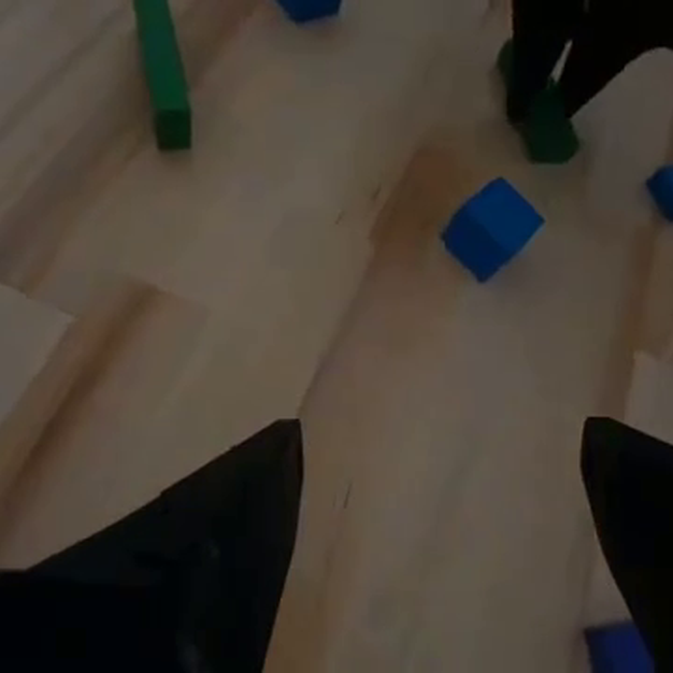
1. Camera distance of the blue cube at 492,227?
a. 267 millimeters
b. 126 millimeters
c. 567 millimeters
a
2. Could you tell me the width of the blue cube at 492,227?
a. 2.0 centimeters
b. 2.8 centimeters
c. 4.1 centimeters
c
